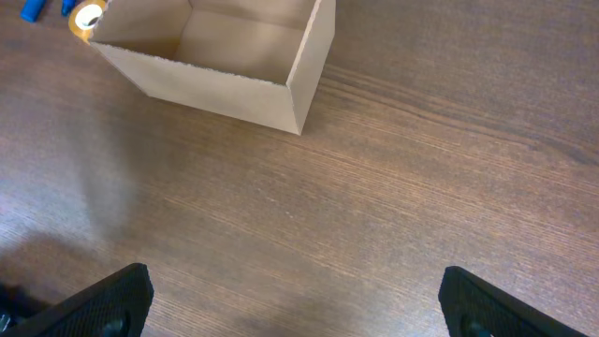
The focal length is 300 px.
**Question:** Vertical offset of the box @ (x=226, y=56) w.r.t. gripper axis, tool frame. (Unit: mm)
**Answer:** up: 41

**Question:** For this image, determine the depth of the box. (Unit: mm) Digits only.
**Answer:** 368

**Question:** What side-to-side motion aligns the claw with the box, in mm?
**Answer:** left: 88

